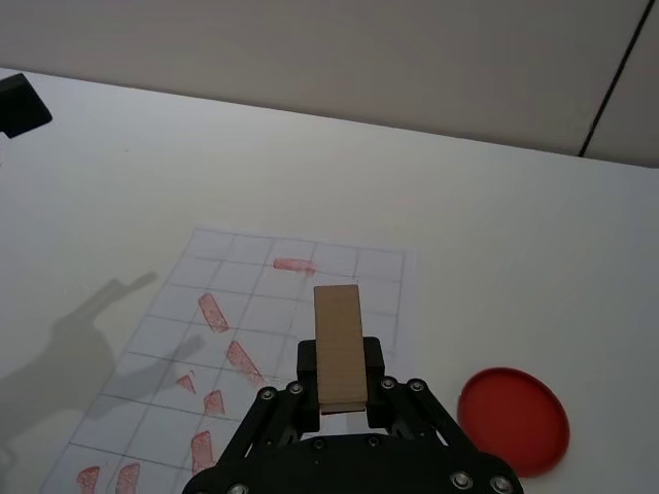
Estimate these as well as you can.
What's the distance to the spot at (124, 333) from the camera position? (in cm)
approx. 30.4 cm
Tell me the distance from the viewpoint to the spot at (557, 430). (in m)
approx. 0.241 m
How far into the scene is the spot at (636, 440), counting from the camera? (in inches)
approx. 9.5 in
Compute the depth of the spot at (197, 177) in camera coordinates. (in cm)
approx. 43.3 cm
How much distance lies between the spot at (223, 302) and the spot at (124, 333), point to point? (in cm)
approx. 7.7 cm
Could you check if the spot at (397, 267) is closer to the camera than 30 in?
yes
